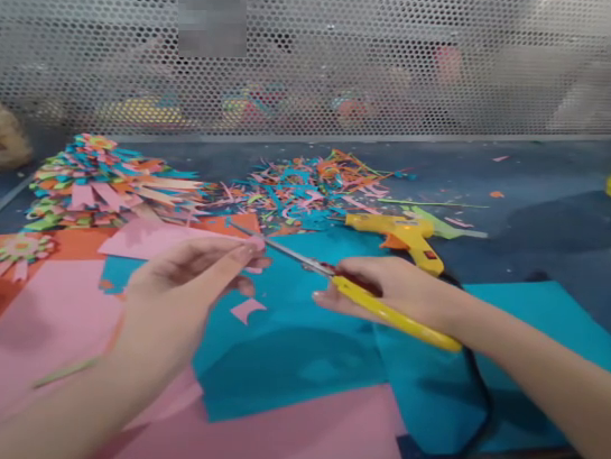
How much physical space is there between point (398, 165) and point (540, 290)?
32.1 cm

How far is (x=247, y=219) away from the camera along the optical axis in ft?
1.418

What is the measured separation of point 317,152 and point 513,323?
46.5 centimetres

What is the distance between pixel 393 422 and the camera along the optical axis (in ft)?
0.874

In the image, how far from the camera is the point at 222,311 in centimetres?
32.2

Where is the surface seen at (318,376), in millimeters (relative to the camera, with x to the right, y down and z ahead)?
(9, 139, 278)

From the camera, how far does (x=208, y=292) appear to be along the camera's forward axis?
0.227 m

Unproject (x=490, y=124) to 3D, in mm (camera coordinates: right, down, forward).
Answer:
(414, -312, 752)

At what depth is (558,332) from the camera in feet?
1.068

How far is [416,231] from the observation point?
0.412 meters

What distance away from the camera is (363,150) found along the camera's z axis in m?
0.635

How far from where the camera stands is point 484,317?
242mm

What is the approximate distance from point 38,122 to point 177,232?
1.426 feet

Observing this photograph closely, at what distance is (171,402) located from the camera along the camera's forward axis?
0.851ft

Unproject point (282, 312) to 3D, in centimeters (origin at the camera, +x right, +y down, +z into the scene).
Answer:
(-2.0, 9.4, 32.4)

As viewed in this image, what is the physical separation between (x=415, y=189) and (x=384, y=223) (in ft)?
0.497

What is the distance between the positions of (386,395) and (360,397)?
1.9 centimetres

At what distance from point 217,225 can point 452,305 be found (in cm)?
27.1
